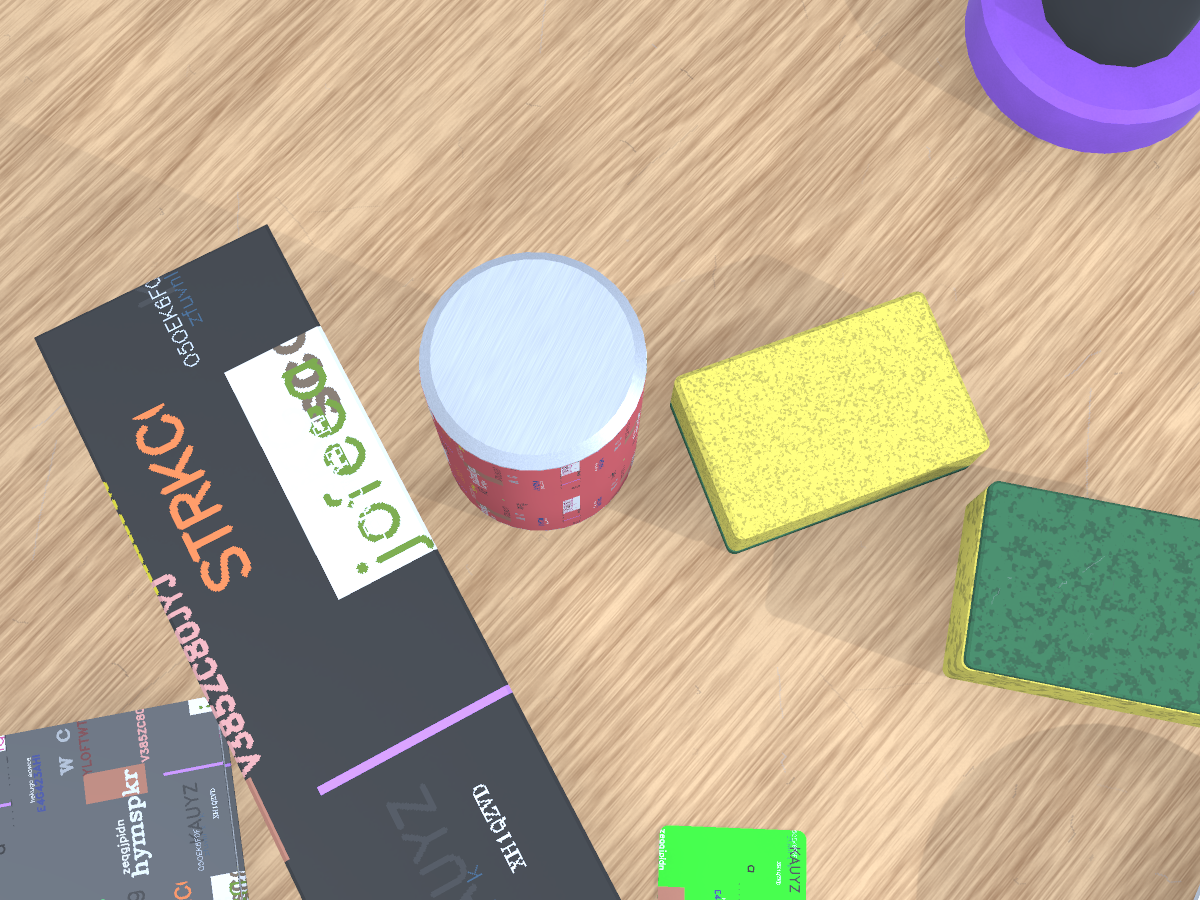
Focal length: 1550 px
(1) What's the spatial distance between the sponge at pixel (x=826, y=421) and the can at pixel (x=535, y=387)? Don't use digits.
Solution: thirteen centimetres
(2) Determine whether the can at pixel (x=535, y=387) is positioned at a distance of less than 100 centimetres from the camera.
Solution: yep
(3) If you measured from the camera, would the sponge at pixel (x=826, y=421) or pixel (x=219, y=348) be closer?
Solution: pixel (x=219, y=348)
(4) Measure the straight-line distance from pixel (x=363, y=512) to pixel (x=1191, y=20). Don't use digits.
Solution: forty-one centimetres
